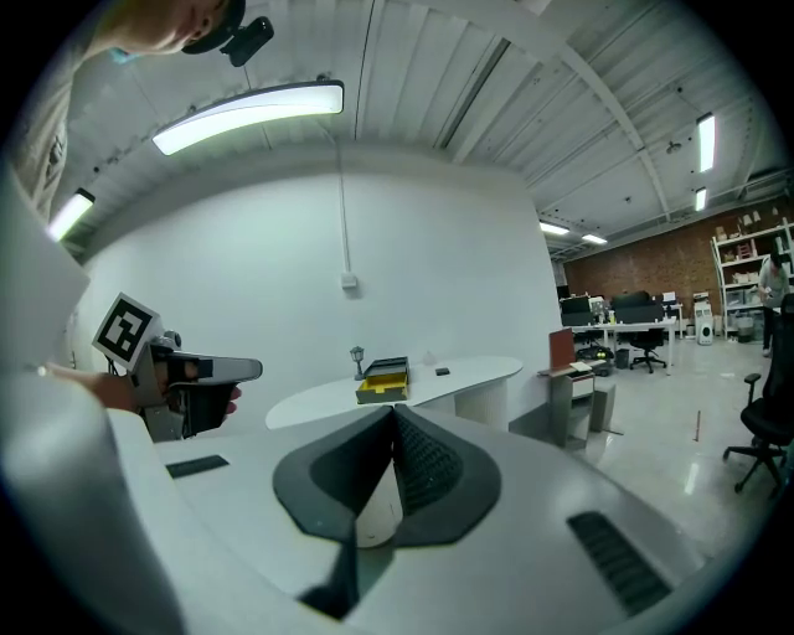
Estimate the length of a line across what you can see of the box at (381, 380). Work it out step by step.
Physical size ≈ 20.8 cm
Opposite edges: (364, 381), (409, 379)
Size in the image = √((409 - 364)² + (381 - 379)²) = 45 px
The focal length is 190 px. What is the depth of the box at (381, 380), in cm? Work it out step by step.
Distance from the camera = focal length · physical size / size in the image = 190 · 20.8 / 45 = 87.8 cm
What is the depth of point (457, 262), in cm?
131.2
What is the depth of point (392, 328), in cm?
116.4
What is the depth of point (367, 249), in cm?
116.8
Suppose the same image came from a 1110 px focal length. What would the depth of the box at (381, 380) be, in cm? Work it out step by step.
Distance from the camera = focal length · physical size / size in the image = 1110 · 20.8 / 45 = 513.1 cm
